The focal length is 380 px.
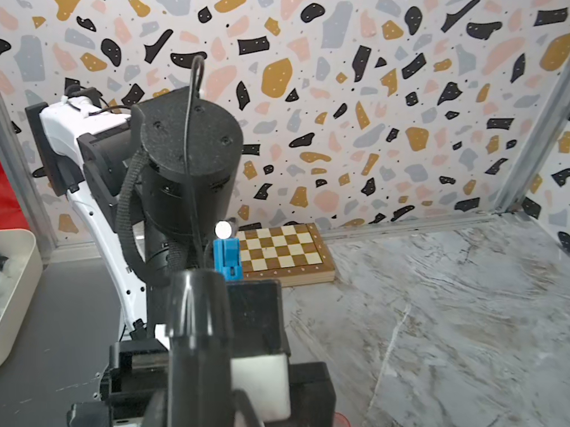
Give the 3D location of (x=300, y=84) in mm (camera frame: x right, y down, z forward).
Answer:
(21, -216, 682)

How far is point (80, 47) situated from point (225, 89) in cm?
24.7

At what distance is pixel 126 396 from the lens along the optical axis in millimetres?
177

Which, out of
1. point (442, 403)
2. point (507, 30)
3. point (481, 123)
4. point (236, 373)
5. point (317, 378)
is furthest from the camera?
point (481, 123)

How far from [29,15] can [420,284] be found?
30.52 inches

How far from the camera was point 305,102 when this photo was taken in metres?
0.707

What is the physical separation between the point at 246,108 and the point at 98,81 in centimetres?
26.3

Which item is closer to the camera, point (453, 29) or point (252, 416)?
point (252, 416)

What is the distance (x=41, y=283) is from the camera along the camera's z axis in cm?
64.0

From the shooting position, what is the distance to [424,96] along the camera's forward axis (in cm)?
76.8

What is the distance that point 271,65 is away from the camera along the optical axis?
64.6 centimetres

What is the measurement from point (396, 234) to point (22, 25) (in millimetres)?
769

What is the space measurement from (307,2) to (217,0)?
14.4 centimetres

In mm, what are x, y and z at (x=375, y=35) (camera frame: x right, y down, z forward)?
(143, -280, 670)

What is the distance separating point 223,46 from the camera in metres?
0.602

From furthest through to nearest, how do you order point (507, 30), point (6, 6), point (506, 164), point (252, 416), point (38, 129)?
point (506, 164) > point (507, 30) > point (6, 6) > point (38, 129) > point (252, 416)

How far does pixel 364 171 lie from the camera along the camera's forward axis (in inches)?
32.99

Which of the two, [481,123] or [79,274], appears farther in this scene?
[481,123]

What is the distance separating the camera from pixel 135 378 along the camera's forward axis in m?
0.185

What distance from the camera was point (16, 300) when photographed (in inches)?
21.57

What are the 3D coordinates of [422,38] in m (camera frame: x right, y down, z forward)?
(0.222, -0.279, 0.695)

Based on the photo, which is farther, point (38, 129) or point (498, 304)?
point (498, 304)

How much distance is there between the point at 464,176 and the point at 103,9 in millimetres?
787
